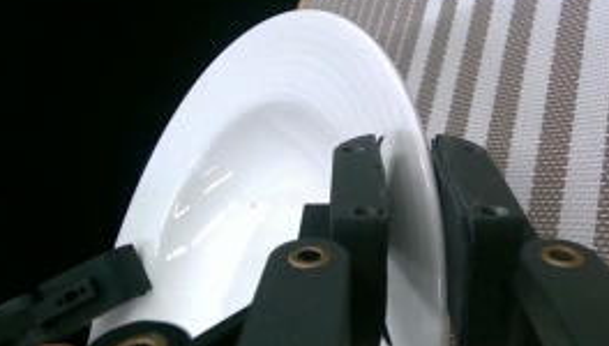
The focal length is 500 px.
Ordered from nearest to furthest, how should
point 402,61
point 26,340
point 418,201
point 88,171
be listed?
point 418,201 < point 26,340 < point 402,61 < point 88,171

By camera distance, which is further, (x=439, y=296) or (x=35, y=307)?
(x=35, y=307)

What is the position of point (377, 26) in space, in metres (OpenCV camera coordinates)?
(0.041, -0.083, 0.278)

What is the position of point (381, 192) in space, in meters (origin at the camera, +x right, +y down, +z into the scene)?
(0.013, 0.003, 0.082)

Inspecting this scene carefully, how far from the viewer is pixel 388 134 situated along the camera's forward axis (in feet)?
0.330

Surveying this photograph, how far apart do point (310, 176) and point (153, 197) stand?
93mm

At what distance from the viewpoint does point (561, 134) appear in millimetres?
151

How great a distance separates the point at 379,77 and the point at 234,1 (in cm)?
95.5

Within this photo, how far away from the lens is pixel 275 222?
0.646 ft

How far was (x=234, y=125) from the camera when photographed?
207 millimetres

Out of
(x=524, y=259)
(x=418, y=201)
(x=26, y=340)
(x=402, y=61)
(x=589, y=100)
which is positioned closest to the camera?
(x=524, y=259)

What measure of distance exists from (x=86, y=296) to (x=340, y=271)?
0.181 meters

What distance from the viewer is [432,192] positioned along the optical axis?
0.284ft

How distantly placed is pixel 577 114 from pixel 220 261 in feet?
0.492

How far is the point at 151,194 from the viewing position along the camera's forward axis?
0.796ft

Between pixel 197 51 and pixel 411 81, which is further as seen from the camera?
pixel 197 51

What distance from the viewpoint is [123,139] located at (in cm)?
94.6

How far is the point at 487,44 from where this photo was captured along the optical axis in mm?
196

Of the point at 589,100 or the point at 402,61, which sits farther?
the point at 402,61

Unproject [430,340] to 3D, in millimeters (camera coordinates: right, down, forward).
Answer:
(20, 26, 78)

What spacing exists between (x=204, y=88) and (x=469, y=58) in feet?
0.376

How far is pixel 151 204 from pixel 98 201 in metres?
0.761

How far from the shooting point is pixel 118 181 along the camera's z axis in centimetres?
95.1
